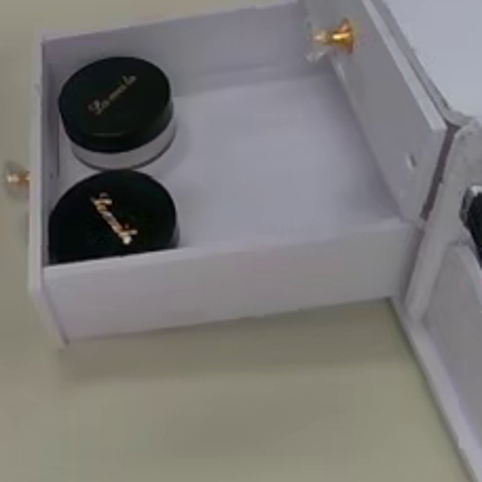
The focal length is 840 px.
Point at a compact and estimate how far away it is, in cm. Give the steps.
Location: (117, 121)
Opposite edges: (60, 113), (172, 113)
Size in the image = 172 - 60 = 112 px
Actual size ≈ 5.0 cm
Distance from the camera = focal length · actual size / size in the image = 840 · 5.0 / 112 = 37.5 cm
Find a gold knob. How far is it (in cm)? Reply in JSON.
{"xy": [335, 39], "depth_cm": 31.6}
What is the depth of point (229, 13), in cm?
40.4
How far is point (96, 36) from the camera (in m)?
0.41
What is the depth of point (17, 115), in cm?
42.7
